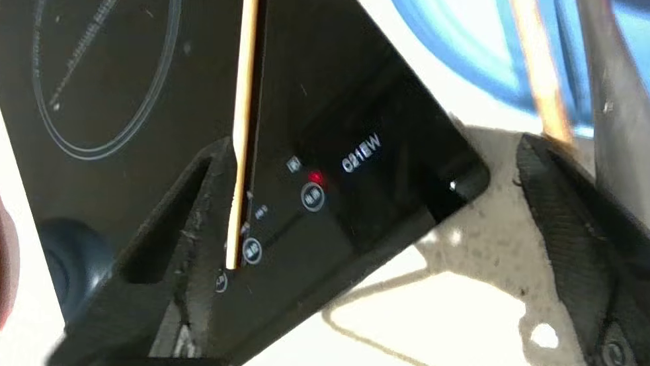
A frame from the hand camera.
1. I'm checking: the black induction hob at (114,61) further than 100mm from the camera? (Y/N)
Y
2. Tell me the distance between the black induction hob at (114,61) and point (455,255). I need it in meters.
That's roughly 0.256m.
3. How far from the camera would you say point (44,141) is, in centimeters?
Its depth is about 34.8cm.
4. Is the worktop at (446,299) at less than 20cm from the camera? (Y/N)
Y
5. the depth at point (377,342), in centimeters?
Estimated at 18.9cm.
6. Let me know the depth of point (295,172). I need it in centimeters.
It's 21.0cm away.
